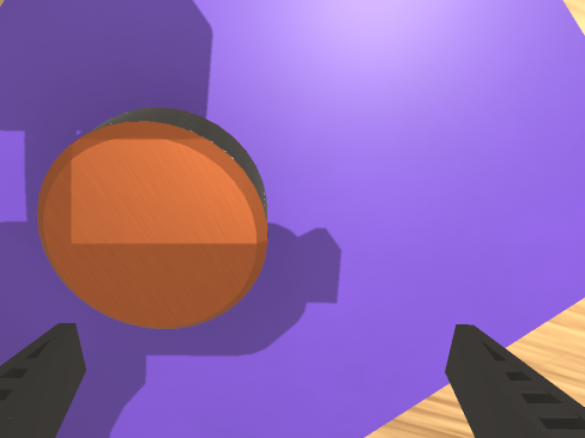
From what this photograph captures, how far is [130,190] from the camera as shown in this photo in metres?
0.151

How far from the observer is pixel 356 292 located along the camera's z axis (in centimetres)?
21.5

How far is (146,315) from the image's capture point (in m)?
0.172

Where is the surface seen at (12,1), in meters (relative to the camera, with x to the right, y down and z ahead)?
(-0.100, -0.078, 0.157)

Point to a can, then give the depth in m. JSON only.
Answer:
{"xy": [155, 219], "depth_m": 0.156}

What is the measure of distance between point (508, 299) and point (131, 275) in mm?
175

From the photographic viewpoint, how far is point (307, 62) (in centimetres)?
17.2

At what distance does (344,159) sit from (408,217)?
0.130ft

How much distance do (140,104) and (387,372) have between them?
0.585 ft

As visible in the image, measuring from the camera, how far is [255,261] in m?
0.166

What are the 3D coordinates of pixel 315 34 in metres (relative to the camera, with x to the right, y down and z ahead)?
(0.008, -0.068, 0.168)

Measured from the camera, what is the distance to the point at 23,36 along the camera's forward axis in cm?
16.2

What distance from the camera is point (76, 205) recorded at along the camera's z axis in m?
0.152

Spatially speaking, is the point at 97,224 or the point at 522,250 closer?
the point at 97,224

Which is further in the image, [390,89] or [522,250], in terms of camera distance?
[522,250]

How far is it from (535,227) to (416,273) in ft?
0.179

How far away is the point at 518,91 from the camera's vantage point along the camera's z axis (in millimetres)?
182
